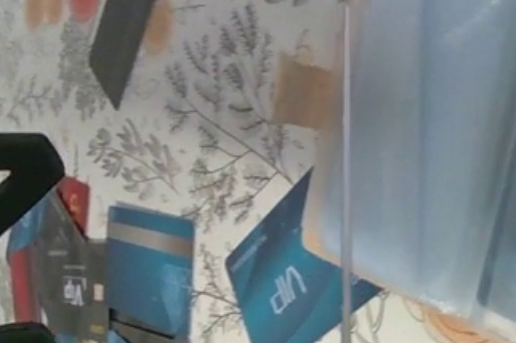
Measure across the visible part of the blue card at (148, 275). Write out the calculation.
Actual span ~ 5.6 cm
Edge pixels: (147, 326), (150, 213)
Span in pixels = sqrt((150 - 147)**2 + (326 - 213)**2) = 113 px
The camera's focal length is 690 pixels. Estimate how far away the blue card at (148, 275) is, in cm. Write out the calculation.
Depth = focal length * actual span / span in pixels = 690 * 5.6 / 113 = 34.2 cm
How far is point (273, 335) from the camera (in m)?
0.264
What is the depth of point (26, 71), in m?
0.482
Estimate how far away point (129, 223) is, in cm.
35.2
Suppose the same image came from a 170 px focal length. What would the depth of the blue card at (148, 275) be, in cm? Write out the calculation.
Depth = focal length * actual span / span in pixels = 170 * 5.6 / 113 = 8.4 cm
